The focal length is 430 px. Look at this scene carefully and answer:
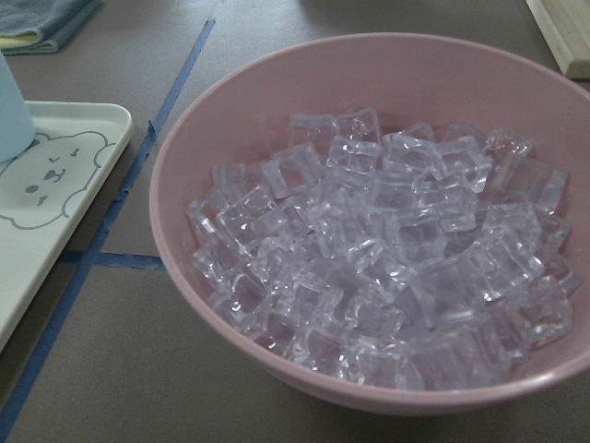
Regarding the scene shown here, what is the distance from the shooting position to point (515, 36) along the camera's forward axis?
1.349 feet

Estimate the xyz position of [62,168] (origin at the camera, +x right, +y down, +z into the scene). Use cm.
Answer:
(-17.9, -4.3, 32.9)

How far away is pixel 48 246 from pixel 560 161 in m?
0.303

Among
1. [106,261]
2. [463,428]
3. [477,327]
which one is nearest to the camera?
[477,327]

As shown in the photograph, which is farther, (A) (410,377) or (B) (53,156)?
(B) (53,156)

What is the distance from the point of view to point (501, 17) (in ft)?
1.438

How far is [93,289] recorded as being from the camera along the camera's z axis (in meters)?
0.259

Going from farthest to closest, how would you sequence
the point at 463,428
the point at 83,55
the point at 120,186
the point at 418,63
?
the point at 83,55, the point at 120,186, the point at 418,63, the point at 463,428

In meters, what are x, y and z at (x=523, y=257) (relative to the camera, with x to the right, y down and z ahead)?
(0.100, 0.015, 0.189)

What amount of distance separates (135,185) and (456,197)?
0.222m

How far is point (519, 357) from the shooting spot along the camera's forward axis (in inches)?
6.59

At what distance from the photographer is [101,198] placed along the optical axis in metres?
0.307

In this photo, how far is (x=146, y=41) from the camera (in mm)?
455

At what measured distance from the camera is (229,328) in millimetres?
132

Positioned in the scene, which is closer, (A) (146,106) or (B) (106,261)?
(B) (106,261)

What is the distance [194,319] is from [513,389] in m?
0.171

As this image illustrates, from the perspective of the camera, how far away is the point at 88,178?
0.320 meters

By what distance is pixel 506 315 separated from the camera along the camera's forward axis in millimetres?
178

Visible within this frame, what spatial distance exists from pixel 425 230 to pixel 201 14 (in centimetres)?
41.1

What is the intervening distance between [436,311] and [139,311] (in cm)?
16.4

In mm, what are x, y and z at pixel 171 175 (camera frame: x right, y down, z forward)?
(-55, -21, 190)

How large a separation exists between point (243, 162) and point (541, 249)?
0.157 meters

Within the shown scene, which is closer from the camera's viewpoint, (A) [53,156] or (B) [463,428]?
(B) [463,428]
